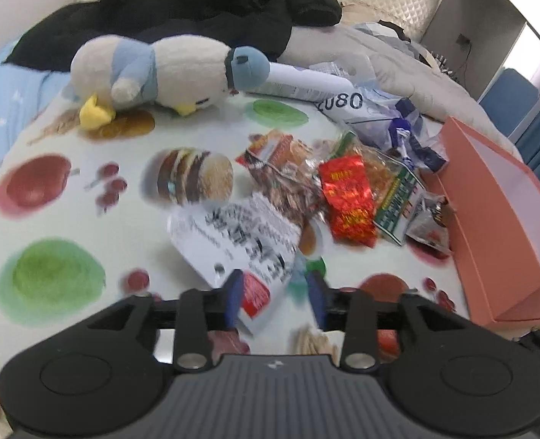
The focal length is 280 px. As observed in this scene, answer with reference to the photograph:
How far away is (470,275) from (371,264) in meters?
0.16

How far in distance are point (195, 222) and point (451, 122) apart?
43.7 centimetres

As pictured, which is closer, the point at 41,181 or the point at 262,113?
the point at 41,181

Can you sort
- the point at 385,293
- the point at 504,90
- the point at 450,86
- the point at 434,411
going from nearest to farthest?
the point at 434,411 → the point at 385,293 → the point at 450,86 → the point at 504,90

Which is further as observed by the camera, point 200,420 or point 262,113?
point 262,113

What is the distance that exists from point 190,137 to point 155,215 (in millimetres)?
133

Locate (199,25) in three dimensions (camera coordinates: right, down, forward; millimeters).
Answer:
(-135, -362, 433)

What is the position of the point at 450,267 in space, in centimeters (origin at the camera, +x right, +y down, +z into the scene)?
(24.7, 6.8, 33.1)

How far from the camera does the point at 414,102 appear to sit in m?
0.65

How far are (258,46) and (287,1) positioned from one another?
0.668 feet

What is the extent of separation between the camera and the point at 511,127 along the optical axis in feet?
4.01

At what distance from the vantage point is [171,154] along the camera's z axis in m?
0.31

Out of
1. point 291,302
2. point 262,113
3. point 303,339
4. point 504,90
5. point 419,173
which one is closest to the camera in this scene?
point 303,339

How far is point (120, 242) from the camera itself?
0.23 m

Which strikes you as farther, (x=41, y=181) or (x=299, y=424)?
(x=41, y=181)

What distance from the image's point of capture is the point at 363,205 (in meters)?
0.31

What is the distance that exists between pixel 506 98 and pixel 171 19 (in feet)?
6.33

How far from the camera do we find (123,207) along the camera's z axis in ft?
0.82

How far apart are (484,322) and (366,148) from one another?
0.27 metres

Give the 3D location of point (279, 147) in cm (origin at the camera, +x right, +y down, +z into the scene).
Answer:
(1.2, -8.8, 34.5)

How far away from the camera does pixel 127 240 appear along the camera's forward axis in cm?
22.9

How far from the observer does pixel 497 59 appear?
1.23 m
